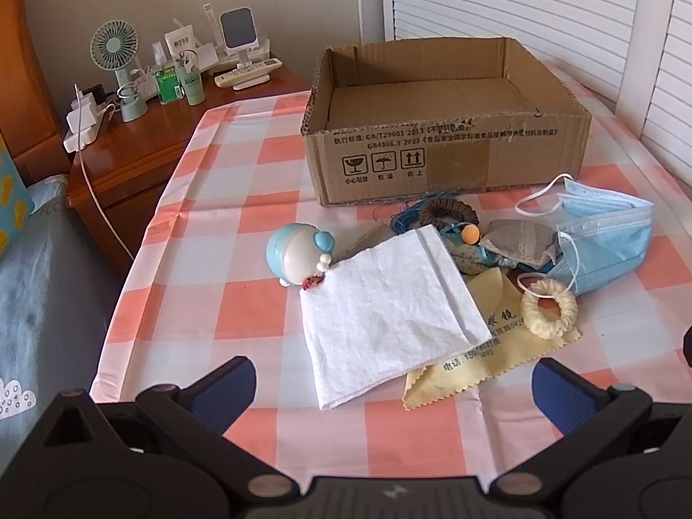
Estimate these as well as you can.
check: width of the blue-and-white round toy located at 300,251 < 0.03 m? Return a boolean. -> false
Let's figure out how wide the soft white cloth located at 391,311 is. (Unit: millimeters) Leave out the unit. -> 110
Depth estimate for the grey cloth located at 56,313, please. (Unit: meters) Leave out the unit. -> 0.449
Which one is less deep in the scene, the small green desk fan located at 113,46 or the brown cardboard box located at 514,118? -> brown cardboard box
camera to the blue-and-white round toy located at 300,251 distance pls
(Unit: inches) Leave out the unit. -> 11.6
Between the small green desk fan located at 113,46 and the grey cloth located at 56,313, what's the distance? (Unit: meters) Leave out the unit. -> 0.518
